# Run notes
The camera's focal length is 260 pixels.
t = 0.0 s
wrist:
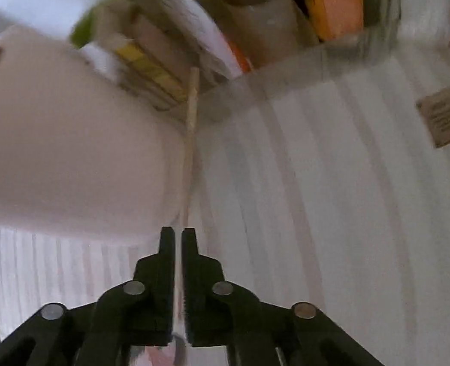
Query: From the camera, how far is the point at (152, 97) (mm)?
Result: 233 mm
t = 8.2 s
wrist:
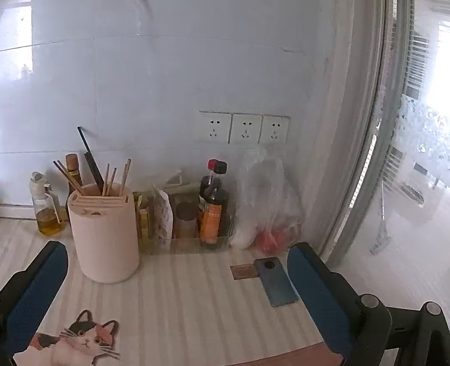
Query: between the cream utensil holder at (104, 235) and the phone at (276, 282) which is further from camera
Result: the phone
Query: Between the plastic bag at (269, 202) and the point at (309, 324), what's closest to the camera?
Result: the point at (309, 324)
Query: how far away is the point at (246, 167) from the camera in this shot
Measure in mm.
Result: 604 mm
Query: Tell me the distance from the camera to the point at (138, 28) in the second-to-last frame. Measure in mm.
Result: 194 mm
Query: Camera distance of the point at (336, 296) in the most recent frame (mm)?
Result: 80 mm
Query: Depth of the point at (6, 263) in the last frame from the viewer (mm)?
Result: 462 mm
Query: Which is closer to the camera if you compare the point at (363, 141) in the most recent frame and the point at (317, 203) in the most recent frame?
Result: the point at (363, 141) in the most recent frame
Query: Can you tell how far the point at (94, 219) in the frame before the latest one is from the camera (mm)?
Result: 189 mm
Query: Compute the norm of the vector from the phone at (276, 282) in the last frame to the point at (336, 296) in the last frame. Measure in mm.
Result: 556 mm
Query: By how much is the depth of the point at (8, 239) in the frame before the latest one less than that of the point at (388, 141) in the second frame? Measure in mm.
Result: 128 mm
